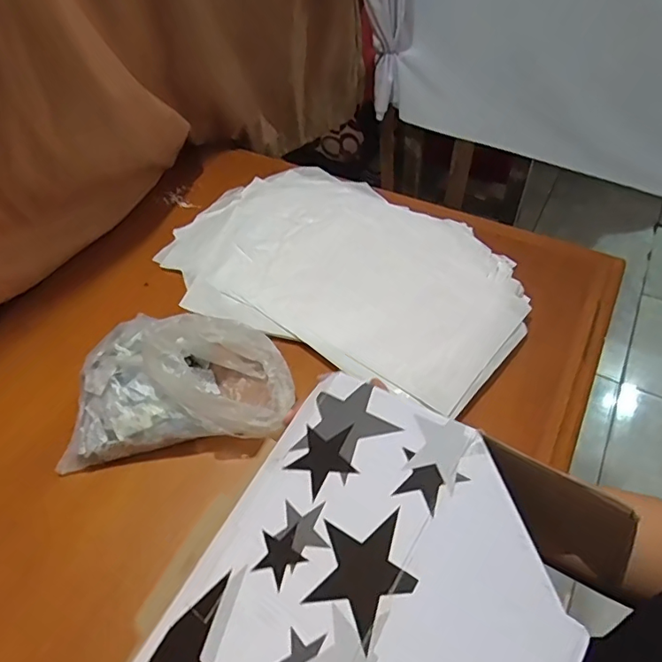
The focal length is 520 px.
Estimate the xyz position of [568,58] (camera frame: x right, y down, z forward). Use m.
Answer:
(0.383, -0.439, 0.838)

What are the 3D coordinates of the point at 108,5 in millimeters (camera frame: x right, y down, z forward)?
(-299, -436, 698)

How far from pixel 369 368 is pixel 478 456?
1.226 ft

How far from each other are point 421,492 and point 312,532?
65 millimetres

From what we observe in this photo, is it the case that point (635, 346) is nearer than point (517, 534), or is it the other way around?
point (517, 534)

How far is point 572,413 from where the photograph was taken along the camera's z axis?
64.8 centimetres

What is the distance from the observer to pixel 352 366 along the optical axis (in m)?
0.656

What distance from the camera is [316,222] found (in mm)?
814

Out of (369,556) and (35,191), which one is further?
(35,191)

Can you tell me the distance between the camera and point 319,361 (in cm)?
67.0

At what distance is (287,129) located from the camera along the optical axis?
1141 mm

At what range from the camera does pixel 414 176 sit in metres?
1.822

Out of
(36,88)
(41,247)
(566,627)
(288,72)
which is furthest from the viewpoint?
(288,72)

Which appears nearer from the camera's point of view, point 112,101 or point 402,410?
point 402,410

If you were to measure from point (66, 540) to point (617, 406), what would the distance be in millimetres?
1480

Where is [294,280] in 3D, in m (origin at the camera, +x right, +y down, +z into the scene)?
(-0.052, -0.072, 0.740)

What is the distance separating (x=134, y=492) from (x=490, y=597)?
17.35 inches

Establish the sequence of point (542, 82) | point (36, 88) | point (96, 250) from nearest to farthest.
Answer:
point (36, 88) < point (96, 250) < point (542, 82)

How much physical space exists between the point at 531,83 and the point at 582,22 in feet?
0.638

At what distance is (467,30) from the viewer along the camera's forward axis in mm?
1089

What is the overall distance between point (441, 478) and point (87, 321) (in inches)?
25.74

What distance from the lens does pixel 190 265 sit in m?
0.783

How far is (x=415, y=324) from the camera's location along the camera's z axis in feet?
2.240
